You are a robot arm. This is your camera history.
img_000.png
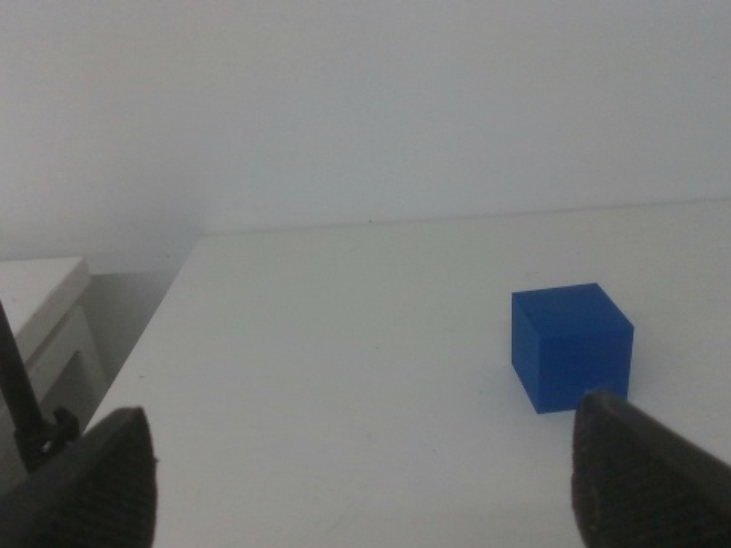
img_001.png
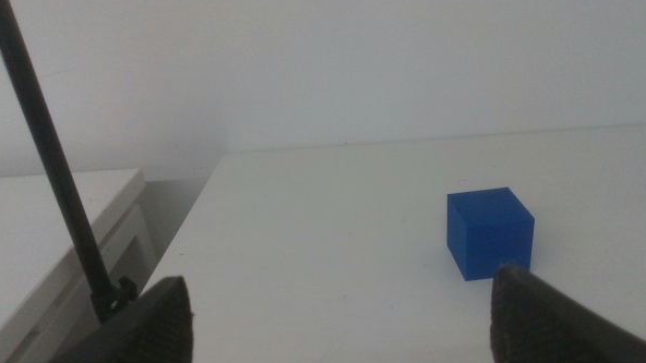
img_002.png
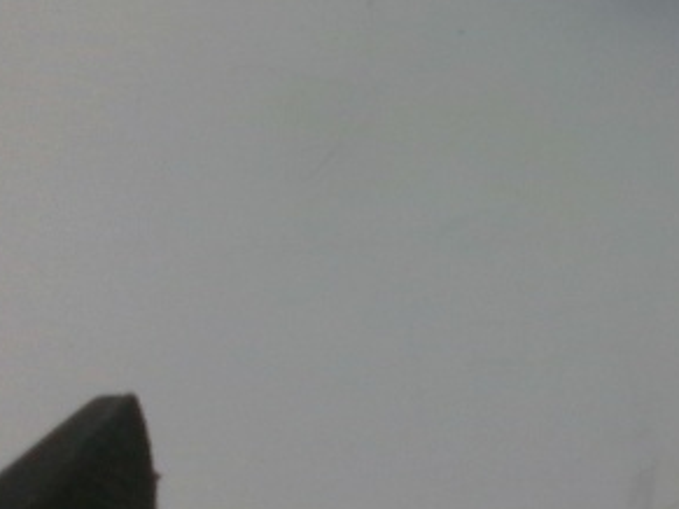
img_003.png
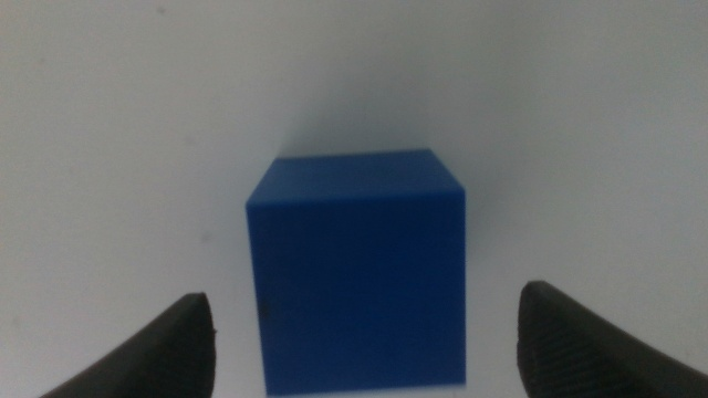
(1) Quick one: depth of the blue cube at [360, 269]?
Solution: About 5.0 in
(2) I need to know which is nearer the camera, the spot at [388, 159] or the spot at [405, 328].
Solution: The spot at [405, 328]
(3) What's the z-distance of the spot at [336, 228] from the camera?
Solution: About 4.9 in
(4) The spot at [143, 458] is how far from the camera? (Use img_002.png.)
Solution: About 4.6 in
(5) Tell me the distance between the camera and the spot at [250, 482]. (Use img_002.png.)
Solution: About 14.5 in
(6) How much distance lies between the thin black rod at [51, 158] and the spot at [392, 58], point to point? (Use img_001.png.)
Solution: About 14.9 in
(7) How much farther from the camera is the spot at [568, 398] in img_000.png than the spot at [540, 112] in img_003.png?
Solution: 8.7 in
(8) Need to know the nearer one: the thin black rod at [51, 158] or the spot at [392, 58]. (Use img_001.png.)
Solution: The thin black rod at [51, 158]
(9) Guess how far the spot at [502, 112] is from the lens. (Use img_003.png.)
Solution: About 6.4 in
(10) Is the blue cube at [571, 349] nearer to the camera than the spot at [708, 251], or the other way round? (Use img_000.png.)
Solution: The blue cube at [571, 349]
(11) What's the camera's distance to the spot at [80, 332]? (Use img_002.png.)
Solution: About 15.3 in
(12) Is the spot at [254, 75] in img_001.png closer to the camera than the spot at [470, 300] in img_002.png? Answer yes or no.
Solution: No
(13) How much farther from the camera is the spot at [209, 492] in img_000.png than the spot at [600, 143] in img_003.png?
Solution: 7.6 in
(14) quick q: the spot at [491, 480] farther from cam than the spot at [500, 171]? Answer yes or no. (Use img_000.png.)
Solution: No
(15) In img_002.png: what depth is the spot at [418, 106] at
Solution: About 15.3 in
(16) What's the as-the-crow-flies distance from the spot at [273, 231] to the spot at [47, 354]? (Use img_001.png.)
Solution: About 8.9 in
